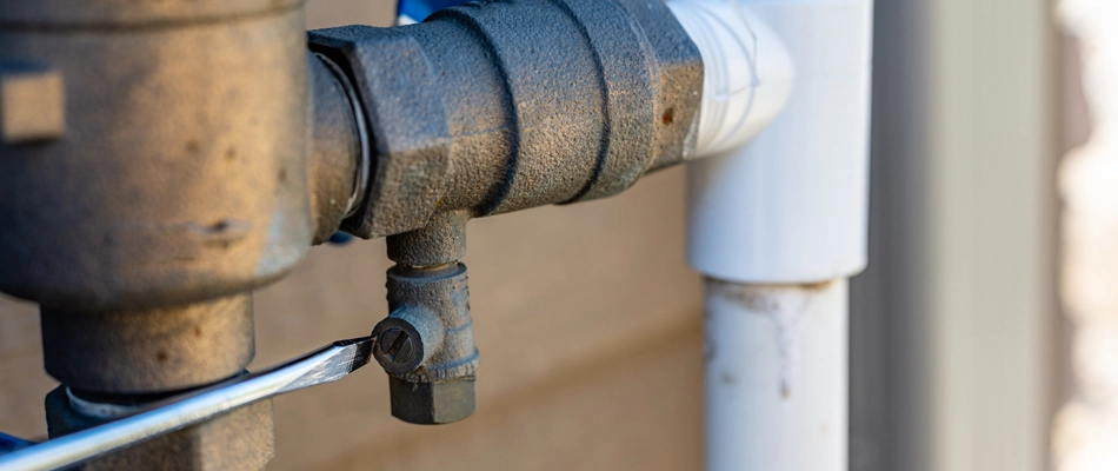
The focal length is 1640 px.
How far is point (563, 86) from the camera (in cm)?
37.9
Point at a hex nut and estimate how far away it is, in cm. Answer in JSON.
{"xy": [393, 125], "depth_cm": 35.1}
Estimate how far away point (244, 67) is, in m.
0.320
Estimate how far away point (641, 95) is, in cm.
39.4
